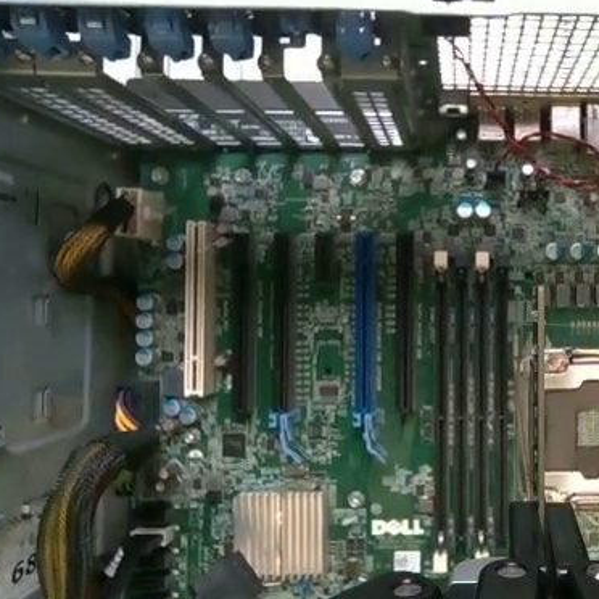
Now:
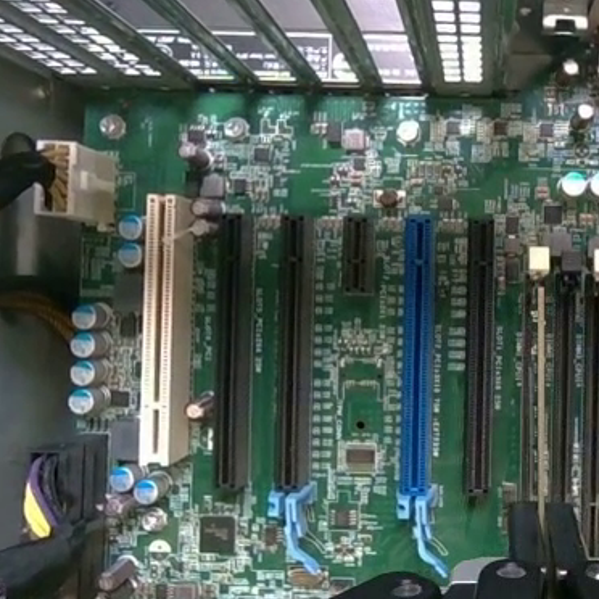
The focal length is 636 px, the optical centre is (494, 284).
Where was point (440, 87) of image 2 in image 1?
[377, 148]
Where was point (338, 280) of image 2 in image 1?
[312, 275]
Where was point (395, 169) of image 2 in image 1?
[348, 201]
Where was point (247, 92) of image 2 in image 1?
[248, 151]
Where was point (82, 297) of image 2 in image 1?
[140, 289]
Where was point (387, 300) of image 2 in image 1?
[344, 287]
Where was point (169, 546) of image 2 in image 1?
[202, 453]
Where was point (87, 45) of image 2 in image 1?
[145, 126]
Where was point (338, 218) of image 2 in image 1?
[311, 234]
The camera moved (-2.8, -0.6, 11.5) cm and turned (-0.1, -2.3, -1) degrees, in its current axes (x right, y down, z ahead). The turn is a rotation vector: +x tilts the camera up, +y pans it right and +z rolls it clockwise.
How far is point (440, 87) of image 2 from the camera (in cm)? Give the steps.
Same point in image 1: (377, 148)
Lens distortion: small
Corrected for the turn = (377, 148) rotated by (0.1, 2.3, 1) degrees = (406, 146)
Parallax in y = 146 − 87 = 59 px
Pixels from centre = 146 − 284 = -138 px
Depth = (focal length × move down − pixels from centre × move ahead) ÷ parallax = (636 × (-0.6) − (-138) × 11.5) ÷ 59 = (-381.6 − (-1587)) ÷ 59 = 1205.4 ÷ 59 = 20.4 cm
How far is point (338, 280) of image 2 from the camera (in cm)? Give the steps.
Same point in image 1: (312, 275)
Lens distortion: small
Corrected for the turn = (312, 275) rotated by (0.1, 2.3, 1) degrees = (340, 271)
Parallax in y = 271 − 280 = -9 px, too small to triangulate
Depth ≈ 21.7 cm
